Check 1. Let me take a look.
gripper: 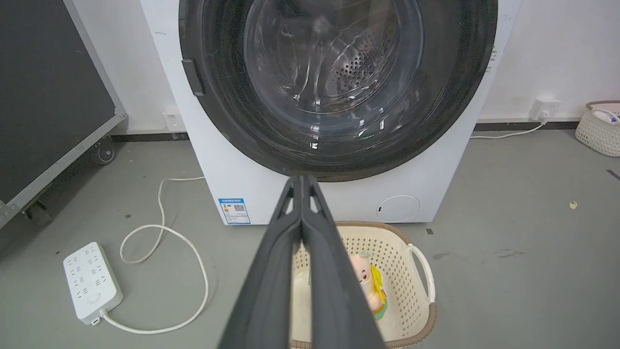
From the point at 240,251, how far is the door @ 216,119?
15.4 inches
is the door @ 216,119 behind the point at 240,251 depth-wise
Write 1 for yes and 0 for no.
0
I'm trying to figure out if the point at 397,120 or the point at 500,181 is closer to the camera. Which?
The point at 397,120
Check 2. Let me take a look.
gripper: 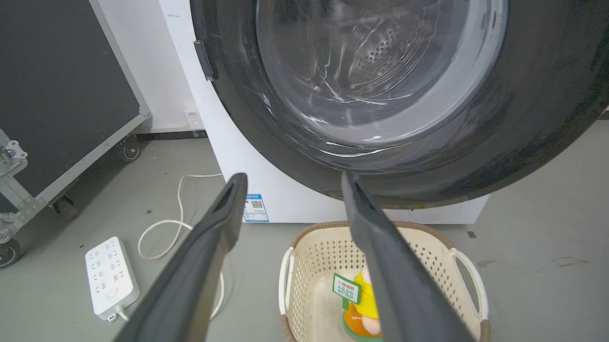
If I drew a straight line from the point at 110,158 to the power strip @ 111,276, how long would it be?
29.1 inches
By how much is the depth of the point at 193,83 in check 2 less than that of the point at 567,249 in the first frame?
7.3 inches
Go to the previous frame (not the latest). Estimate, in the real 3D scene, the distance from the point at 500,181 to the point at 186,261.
42.0 inches
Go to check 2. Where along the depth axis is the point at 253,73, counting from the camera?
15.4 inches
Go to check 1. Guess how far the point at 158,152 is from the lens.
43.7 inches
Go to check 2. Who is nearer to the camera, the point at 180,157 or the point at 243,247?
The point at 243,247
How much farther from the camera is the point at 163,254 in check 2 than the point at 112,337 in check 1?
5.6 inches
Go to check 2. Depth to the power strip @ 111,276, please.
23.1 inches
